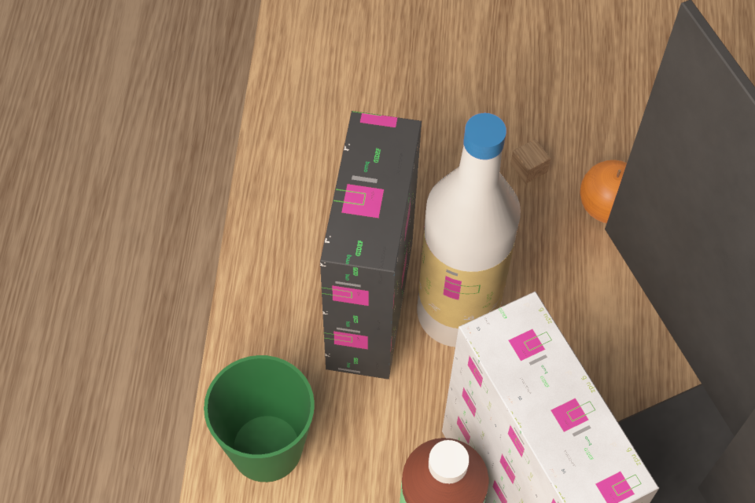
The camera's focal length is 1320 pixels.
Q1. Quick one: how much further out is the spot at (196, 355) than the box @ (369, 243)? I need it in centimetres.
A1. 100.2

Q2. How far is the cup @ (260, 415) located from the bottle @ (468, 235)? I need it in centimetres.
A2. 27.0

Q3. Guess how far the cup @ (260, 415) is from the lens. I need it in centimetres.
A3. 116.8

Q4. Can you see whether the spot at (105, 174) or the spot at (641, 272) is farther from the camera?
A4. spot at (105, 174)

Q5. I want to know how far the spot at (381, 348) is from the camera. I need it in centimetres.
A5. 113.5

